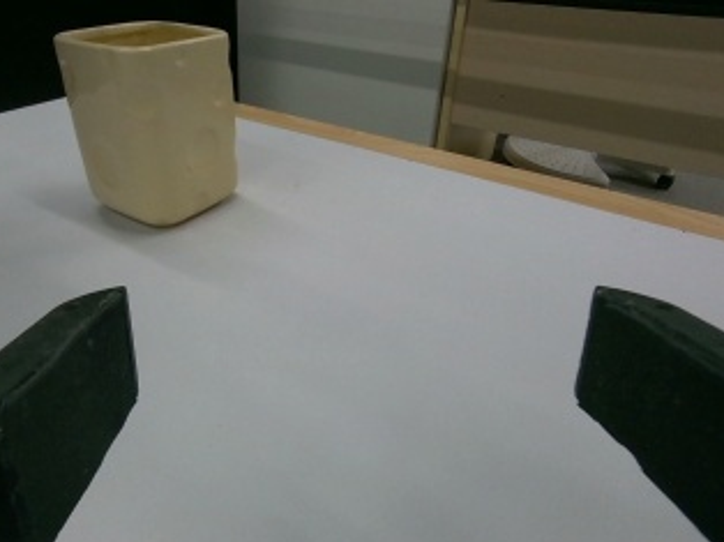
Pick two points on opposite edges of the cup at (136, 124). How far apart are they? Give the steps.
Actual size ≈ 9.6 cm
Edge pixels: (78, 131), (233, 114)
Apparent size = √((233 − 78)² + (131 − 114)²) = 156 px
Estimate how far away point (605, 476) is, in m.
0.179
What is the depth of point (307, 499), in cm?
17.0
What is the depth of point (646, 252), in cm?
30.7
